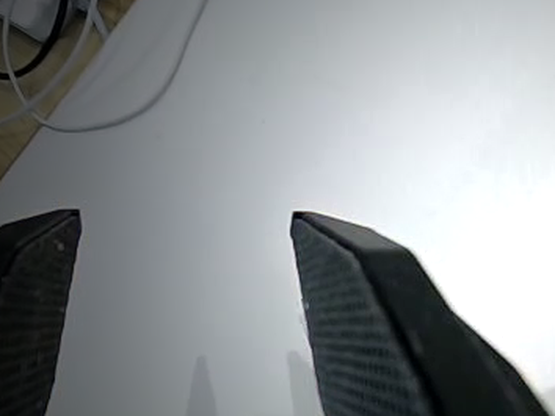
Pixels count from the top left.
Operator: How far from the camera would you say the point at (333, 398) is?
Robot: about 84 millimetres
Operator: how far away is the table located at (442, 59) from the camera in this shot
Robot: about 272 millimetres
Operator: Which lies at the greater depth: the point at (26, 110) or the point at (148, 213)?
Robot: the point at (26, 110)
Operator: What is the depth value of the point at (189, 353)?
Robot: about 261 millimetres
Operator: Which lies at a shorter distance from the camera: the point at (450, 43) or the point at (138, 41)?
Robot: the point at (450, 43)
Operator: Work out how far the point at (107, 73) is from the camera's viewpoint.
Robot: about 338 millimetres
